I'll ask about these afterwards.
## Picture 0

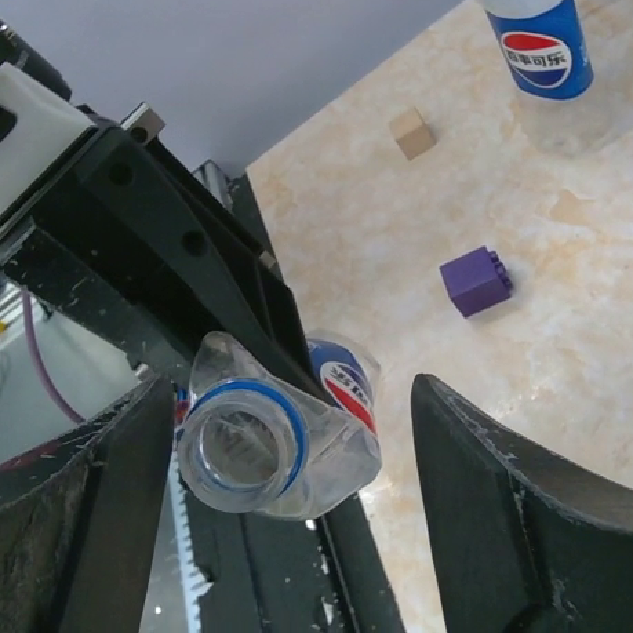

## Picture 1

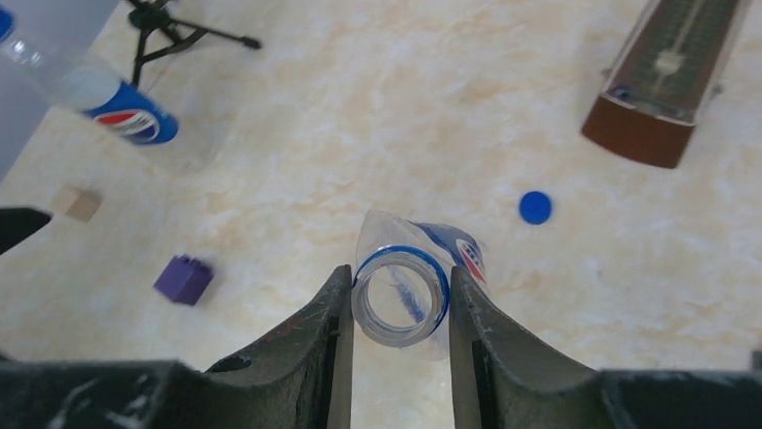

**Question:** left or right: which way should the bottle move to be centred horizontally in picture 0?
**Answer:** left

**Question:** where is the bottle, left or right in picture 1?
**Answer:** left

